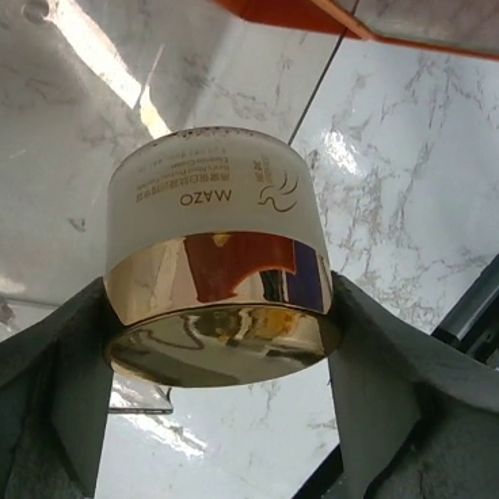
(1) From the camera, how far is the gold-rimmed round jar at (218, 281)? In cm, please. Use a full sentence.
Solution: From the lens, the gold-rimmed round jar at (218, 281) is about 10.5cm away.
